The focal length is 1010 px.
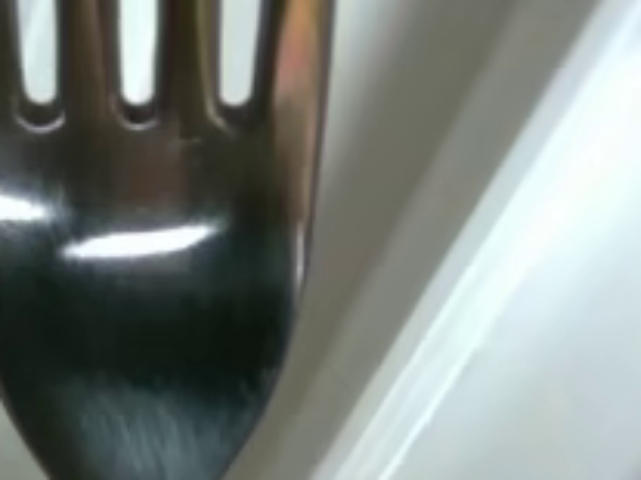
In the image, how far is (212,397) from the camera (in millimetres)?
84

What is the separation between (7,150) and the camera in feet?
0.26

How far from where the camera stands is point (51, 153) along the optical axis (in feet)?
0.26

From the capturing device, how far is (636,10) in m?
0.22

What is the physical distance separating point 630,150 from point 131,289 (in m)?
0.17

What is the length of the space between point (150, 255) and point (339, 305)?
0.619 ft

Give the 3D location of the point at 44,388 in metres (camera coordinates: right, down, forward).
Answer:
(-0.023, 0.012, 0.081)

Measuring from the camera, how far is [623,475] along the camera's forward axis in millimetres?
267

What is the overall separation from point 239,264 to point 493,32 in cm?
15.8

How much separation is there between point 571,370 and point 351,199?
2.64 inches

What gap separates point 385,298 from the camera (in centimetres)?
26.5

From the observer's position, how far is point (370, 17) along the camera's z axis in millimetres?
234

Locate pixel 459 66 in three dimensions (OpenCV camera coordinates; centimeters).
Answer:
(2.9, -3.9, 23.3)

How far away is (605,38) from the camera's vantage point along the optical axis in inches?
8.68

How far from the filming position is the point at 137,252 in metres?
0.08

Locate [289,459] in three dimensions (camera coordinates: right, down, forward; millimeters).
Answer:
(-10, 64, 299)
